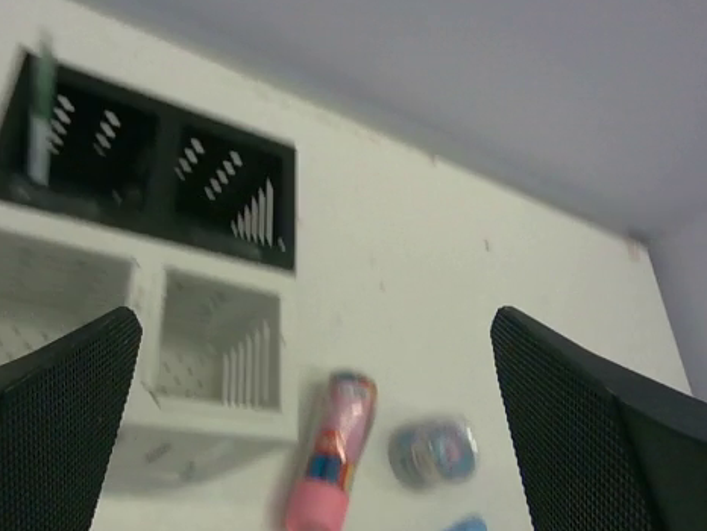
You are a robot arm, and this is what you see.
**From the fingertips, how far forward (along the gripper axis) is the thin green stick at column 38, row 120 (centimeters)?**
Approx. 21.3 cm

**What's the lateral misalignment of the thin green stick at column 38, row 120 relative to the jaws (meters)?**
Left: 0.171 m

